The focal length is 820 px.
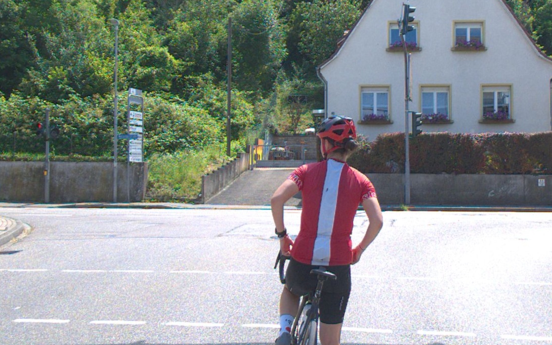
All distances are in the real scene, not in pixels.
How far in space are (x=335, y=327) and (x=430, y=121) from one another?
30.6 meters

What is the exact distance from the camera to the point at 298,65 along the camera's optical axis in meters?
65.0

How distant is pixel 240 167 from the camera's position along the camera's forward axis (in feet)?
127

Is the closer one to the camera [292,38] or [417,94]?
[417,94]

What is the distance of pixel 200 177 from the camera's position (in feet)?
105

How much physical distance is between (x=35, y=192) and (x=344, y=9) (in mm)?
33721

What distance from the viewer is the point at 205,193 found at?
3080 centimetres

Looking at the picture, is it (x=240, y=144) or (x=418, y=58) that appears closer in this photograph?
(x=418, y=58)

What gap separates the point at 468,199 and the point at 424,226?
484 inches

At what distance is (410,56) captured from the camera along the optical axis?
1121 inches

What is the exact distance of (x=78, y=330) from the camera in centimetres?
720

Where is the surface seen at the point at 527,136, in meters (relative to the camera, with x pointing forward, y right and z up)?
(28.76, 8.97, 1.21)

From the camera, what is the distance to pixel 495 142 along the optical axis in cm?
2918

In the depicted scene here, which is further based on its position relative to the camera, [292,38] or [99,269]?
[292,38]

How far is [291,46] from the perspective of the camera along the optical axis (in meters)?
66.0

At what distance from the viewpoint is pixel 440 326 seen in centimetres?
732

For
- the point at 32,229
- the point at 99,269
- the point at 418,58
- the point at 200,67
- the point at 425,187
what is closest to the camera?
the point at 99,269

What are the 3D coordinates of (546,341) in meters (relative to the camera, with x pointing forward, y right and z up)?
(6.73, 2.24, -1.34)

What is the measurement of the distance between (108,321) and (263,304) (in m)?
1.51

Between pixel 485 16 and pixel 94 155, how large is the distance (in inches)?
675

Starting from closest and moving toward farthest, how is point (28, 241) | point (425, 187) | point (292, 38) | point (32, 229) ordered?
point (28, 241) → point (32, 229) → point (425, 187) → point (292, 38)

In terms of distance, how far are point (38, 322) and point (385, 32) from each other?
94.8ft

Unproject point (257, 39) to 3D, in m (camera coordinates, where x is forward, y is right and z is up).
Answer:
(54.66, -1.25, 8.50)
